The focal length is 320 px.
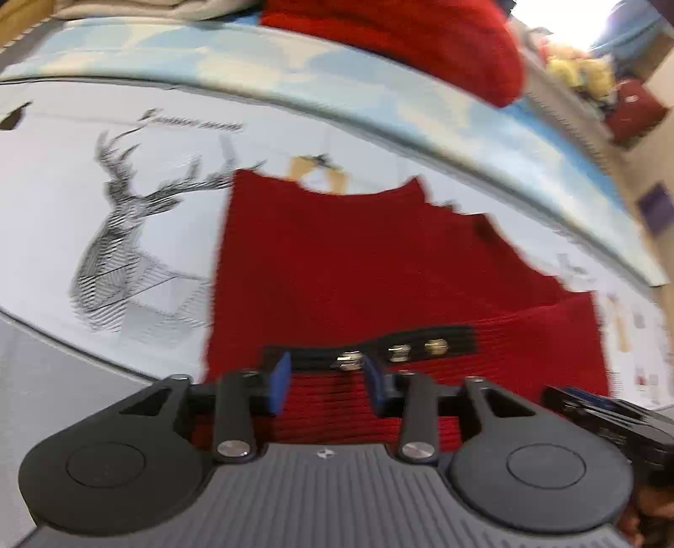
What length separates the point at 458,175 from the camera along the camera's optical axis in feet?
1.307

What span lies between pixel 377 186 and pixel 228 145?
0.166 metres

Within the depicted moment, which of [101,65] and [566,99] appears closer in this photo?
[101,65]

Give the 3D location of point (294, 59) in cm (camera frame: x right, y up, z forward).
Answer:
(-5.5, 36.7, 42.0)

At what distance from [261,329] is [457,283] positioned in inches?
7.66

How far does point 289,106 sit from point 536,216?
1.365 ft

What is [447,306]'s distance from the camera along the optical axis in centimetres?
26.7

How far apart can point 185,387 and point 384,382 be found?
66 mm

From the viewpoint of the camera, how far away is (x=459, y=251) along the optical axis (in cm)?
31.0

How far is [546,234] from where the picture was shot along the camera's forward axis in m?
0.417

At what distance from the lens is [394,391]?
99mm

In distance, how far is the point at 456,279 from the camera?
290 millimetres

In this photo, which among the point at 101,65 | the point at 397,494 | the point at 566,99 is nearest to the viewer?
the point at 397,494

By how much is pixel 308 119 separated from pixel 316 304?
9.87 inches

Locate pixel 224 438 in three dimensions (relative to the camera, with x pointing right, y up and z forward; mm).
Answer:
(-24, -36, 63)

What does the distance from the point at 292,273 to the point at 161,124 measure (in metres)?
0.237

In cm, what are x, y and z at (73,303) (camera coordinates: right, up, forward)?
(-19.4, -1.6, 18.1)

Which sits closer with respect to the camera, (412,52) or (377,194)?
(377,194)

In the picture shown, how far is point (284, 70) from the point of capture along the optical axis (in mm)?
386

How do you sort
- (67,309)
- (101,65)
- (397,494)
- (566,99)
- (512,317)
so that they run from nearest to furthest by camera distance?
1. (397,494)
2. (67,309)
3. (512,317)
4. (101,65)
5. (566,99)

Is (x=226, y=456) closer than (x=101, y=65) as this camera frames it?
Yes

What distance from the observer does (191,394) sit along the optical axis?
87 millimetres

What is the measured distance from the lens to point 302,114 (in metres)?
0.346
